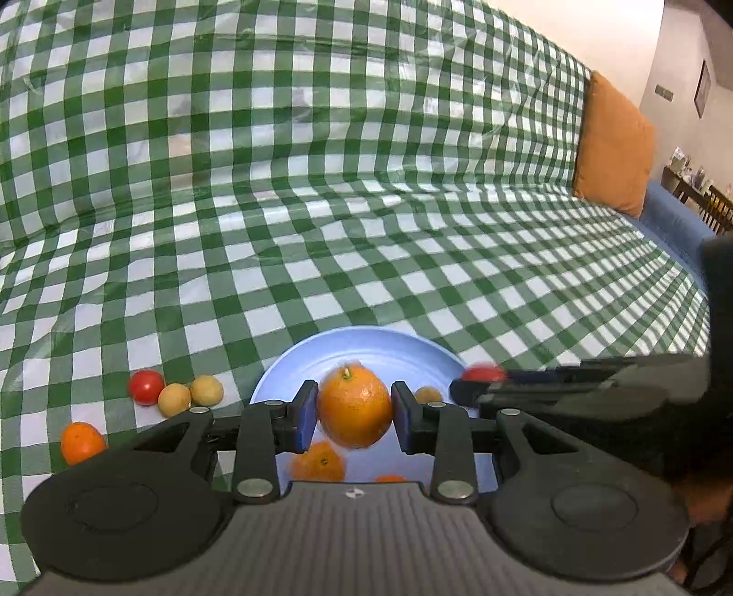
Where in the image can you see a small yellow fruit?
(428, 394)

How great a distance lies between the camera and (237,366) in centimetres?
28.5

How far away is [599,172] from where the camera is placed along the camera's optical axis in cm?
82.9

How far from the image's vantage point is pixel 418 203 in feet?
1.724

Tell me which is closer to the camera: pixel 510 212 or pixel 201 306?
pixel 201 306

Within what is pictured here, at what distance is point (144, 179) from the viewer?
1.289 ft

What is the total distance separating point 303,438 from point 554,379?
164 millimetres

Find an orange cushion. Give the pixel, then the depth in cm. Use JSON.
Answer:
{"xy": [612, 146], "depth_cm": 78.8}

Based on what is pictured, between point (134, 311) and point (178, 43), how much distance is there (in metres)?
0.355

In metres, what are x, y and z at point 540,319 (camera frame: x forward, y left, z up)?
(0.407, -0.243, -0.018)

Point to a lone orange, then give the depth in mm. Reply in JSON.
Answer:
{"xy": [83, 442], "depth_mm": 173}

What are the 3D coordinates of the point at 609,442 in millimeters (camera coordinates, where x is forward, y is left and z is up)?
(89, -89, -48)

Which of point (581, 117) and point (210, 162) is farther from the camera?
point (581, 117)

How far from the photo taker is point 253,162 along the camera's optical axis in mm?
472

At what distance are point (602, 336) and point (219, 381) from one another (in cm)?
49.2

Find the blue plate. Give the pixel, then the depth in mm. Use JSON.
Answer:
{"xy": [366, 342], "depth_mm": 308}

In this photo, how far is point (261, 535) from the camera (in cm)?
4.6

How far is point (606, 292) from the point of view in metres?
0.509

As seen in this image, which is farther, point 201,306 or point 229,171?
point 229,171

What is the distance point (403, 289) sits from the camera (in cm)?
39.5

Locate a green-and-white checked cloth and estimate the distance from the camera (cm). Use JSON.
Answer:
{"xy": [320, 206], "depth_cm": 47.9}

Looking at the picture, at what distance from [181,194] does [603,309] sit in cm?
69.8
